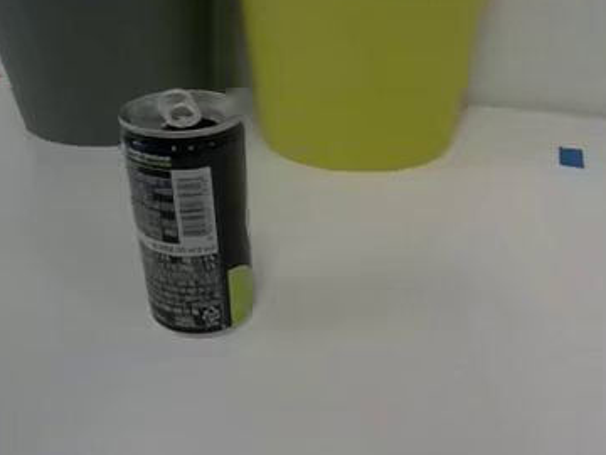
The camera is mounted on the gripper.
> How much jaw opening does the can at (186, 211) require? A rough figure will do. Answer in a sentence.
Side to side, the width of the can at (186, 211) is about 0.05 metres.
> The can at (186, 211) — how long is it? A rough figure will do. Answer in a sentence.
The longest visible dimension of the can at (186, 211) is 0.11 metres.
